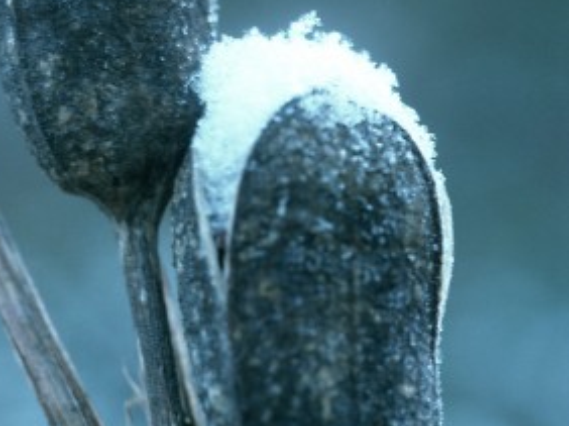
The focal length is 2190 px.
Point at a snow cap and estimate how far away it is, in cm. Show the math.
Pixel: (275, 83)
Edge pixels: (200, 120), (392, 71)
Span in pixels = √((392 - 200)² + (120 - 71)²) = 198 px
True span ≈ 1.4 cm
Depth = focal length × true span / span in pixels = 2190 × 1.4 / 198 = 15.5 cm
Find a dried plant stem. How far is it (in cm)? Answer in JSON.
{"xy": [63, 394], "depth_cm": 19.8}
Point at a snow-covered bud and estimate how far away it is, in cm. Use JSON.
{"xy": [313, 293], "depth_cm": 15.3}
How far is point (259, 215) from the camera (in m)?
0.153
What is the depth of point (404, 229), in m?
0.157
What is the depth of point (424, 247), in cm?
15.8
